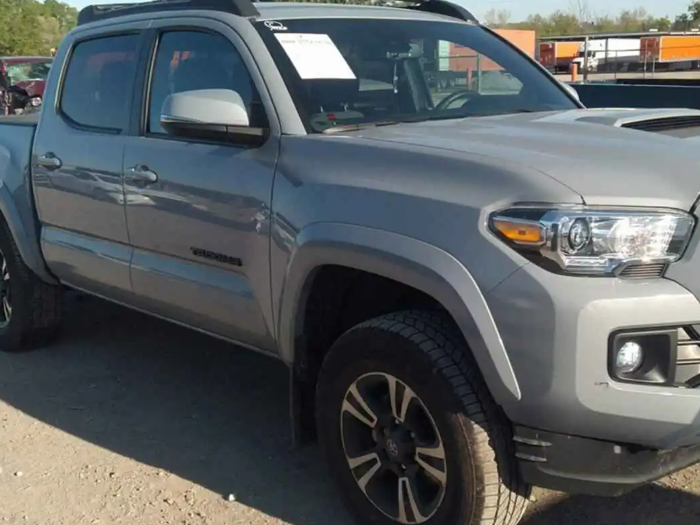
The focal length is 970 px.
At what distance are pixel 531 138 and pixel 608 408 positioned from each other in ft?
3.49

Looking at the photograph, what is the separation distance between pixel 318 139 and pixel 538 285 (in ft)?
3.93

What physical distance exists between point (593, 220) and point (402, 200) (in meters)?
0.66

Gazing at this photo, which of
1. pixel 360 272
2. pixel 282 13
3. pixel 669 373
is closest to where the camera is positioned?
pixel 669 373

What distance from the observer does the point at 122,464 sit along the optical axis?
443 cm

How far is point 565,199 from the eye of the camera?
2.80m

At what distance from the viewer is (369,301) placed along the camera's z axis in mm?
3663

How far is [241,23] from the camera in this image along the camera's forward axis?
4103 millimetres

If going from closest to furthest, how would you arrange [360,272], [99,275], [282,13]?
[360,272], [282,13], [99,275]

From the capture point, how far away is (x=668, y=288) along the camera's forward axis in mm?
2750

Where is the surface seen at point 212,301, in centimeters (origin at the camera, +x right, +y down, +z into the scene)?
(-58, 17, 416)

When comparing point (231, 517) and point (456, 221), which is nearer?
point (456, 221)

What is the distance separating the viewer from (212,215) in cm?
404

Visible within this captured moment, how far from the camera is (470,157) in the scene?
10.3ft

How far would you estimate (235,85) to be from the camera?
4.08m

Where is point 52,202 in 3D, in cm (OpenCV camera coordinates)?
(-160, -32, 532)

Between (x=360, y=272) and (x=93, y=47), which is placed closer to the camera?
(x=360, y=272)

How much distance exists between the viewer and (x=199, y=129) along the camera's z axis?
3.87 metres

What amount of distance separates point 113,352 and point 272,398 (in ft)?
4.62

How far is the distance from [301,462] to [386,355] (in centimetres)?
131

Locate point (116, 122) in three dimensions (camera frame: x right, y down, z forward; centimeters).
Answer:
(-114, -68, 483)

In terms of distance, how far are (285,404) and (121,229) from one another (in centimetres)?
125
